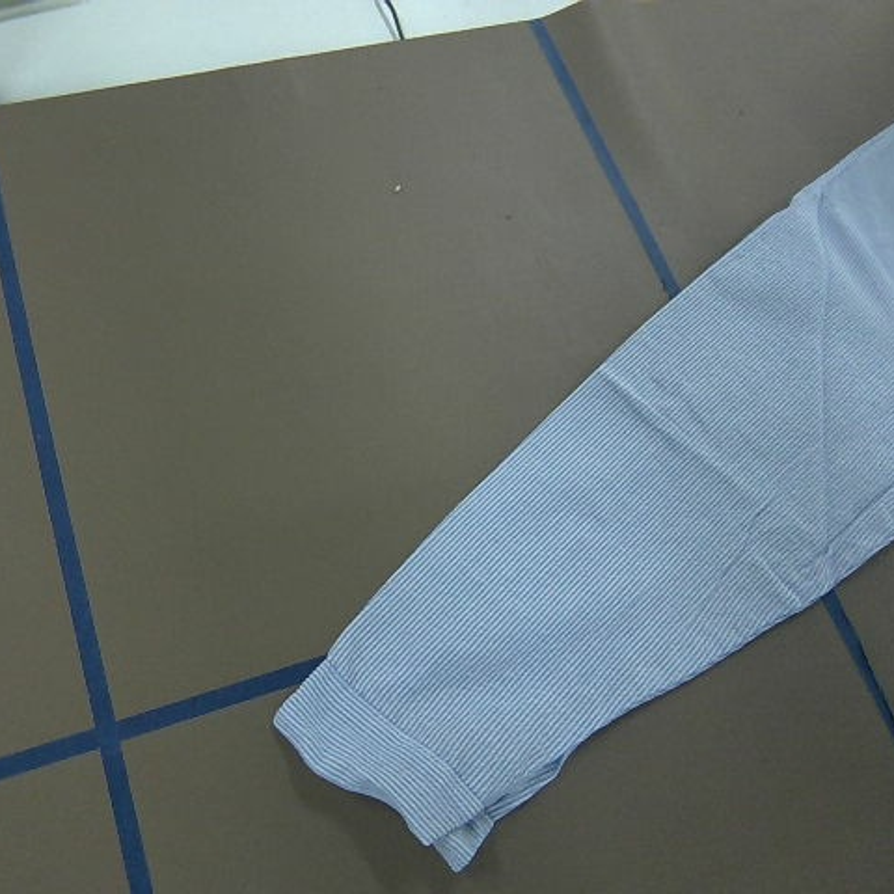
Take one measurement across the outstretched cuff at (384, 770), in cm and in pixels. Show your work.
True size ~ 11.4 cm
Endpoints: (295, 694), (476, 849)
Size in the image = sqrt((476 - 295)**2 + (849 - 694)**2) = 238 px
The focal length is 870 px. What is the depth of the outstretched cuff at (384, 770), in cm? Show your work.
Distance = focal length * true size / size in the image = 870 * 11.4 / 238 = 41.7 cm
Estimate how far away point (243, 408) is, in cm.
49.8
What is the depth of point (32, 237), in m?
0.526
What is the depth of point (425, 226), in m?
0.560
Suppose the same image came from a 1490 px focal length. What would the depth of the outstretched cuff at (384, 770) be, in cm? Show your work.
Distance = focal length * true size / size in the image = 1490 * 11.4 / 238 = 71.4 cm
